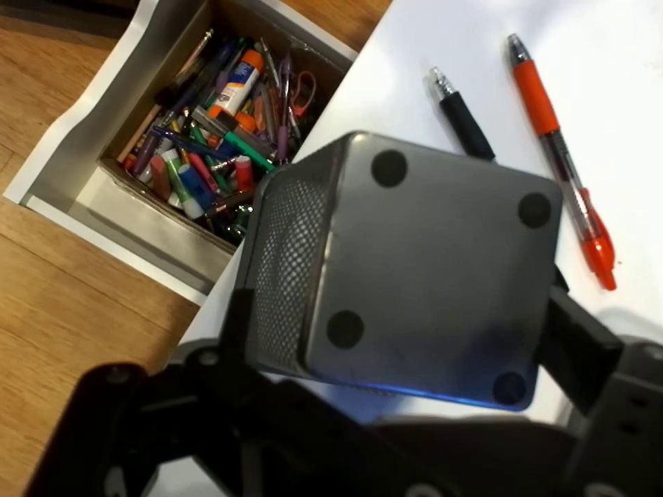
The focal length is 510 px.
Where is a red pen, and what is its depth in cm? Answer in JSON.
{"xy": [596, 244], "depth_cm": 26.7}
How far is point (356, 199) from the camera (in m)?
0.132
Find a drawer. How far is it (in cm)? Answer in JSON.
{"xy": [68, 185], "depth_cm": 55.9}
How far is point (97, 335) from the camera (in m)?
0.988
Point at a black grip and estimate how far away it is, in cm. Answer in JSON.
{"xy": [474, 142], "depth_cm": 25.6}
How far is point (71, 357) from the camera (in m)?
0.977
